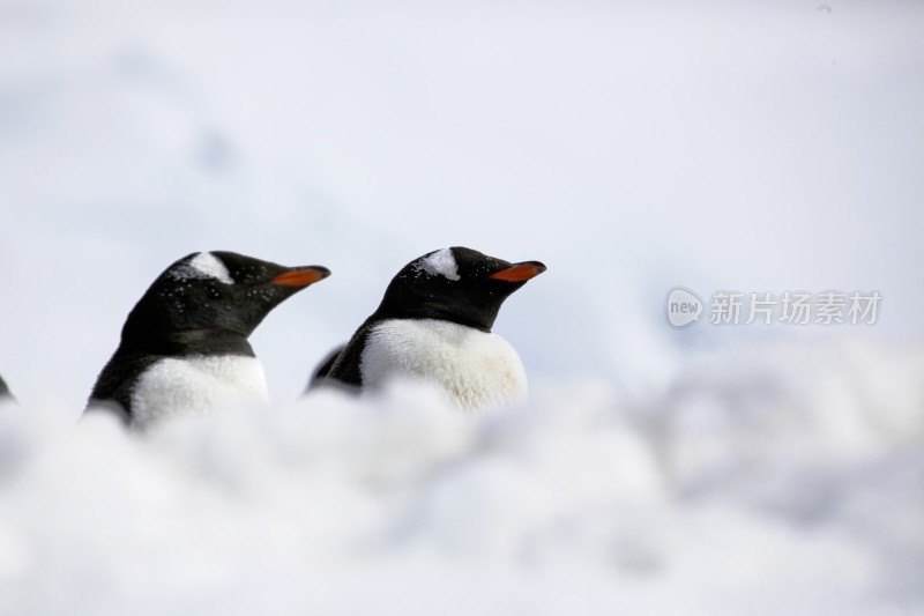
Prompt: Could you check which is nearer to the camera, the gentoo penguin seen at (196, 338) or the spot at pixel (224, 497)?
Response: The spot at pixel (224, 497).

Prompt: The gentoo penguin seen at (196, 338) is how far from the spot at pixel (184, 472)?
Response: 73.1 cm.

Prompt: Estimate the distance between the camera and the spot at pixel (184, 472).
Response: 113.9 cm.

